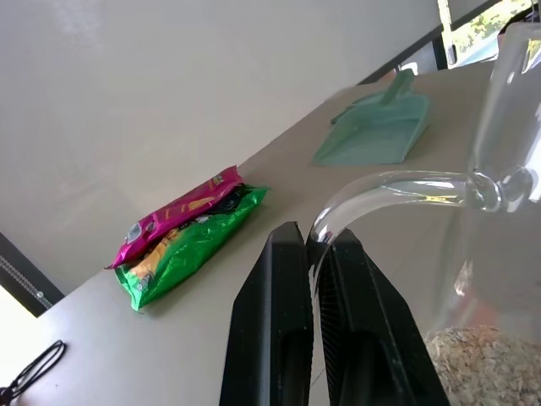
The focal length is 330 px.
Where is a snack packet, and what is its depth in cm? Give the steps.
Pixel: (190, 243)
Edge pixels: (127, 290), (265, 193)
Apparent span = sqrt((265 - 127)^2 + (290 - 193)^2) = 169 px
Real span: about 19.8 cm
Depth = focal length * real span / apparent span = 330 * 19.8 / 169 = 38.7 cm
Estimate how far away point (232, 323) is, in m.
0.06
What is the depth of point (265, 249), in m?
0.08
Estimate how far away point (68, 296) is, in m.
0.45
